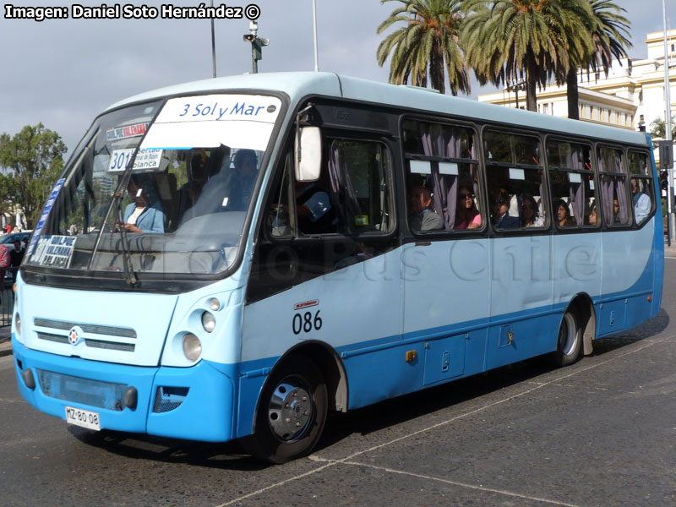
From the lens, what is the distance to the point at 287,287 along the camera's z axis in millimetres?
5688

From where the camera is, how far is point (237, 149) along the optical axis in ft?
18.6

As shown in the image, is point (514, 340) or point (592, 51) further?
point (592, 51)

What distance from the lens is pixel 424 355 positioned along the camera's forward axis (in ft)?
22.9

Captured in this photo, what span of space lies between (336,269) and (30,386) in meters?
2.30

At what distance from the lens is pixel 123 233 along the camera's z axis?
5703mm

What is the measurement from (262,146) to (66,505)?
253 centimetres

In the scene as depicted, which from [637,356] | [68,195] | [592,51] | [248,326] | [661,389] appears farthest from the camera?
[592,51]

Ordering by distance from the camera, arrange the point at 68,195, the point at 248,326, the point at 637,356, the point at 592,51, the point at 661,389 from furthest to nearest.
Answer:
the point at 592,51
the point at 637,356
the point at 661,389
the point at 68,195
the point at 248,326

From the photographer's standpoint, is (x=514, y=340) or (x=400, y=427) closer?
(x=400, y=427)

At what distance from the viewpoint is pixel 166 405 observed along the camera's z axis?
17.4 ft

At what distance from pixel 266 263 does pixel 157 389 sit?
105cm

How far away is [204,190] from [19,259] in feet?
59.5

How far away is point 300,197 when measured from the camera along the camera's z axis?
5.86m

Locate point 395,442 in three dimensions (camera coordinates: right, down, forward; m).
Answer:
(0.43, 1.41, 6.38)

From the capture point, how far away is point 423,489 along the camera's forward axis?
5211 mm

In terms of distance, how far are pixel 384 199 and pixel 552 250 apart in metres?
2.94

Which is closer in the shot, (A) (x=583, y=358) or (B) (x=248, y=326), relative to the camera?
(B) (x=248, y=326)

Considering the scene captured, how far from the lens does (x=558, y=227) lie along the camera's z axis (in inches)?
358

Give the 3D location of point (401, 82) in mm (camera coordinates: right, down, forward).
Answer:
(2484, -6663, 33219)

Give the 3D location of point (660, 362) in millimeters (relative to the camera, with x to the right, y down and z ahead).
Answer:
(3649, 1239, 9656)

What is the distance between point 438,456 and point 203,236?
2235mm

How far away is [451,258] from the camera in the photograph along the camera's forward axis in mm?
7336
